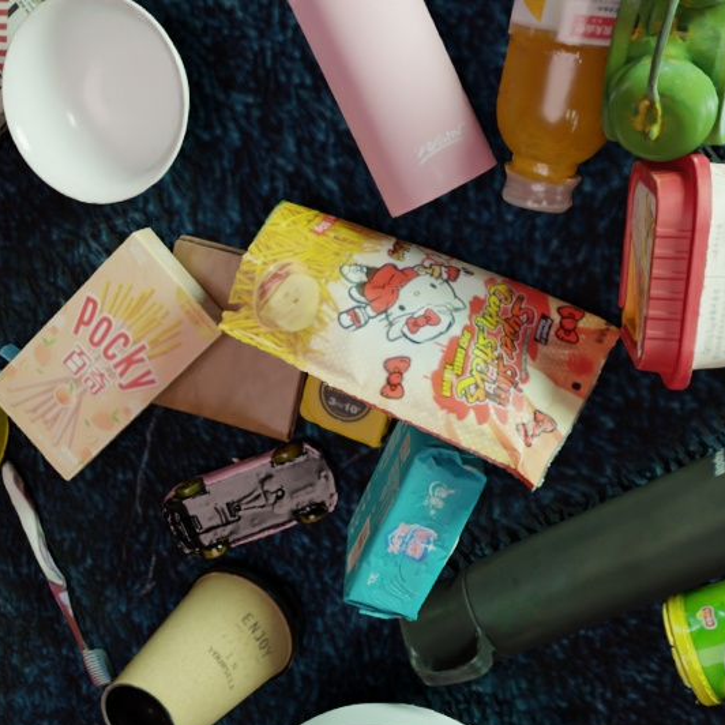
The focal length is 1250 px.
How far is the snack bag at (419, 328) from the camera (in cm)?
71.5
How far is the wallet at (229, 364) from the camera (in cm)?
80.5
